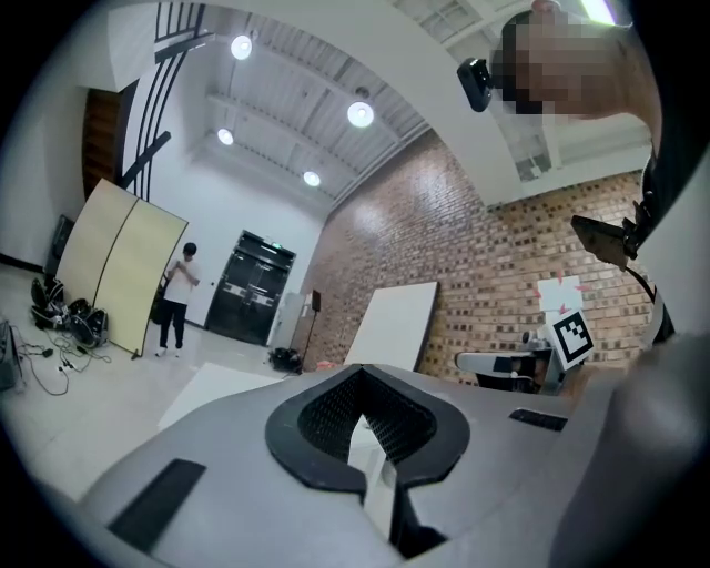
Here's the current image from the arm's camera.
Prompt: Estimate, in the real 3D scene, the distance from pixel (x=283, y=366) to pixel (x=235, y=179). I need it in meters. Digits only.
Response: 6.07

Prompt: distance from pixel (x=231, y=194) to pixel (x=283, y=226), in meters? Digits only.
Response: 2.11

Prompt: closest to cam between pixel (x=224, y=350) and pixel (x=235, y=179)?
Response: pixel (x=224, y=350)

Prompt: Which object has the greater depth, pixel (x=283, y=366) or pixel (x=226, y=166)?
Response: pixel (x=226, y=166)

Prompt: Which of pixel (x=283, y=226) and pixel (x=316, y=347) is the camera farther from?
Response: pixel (x=283, y=226)

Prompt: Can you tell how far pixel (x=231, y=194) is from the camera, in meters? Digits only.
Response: 4.38

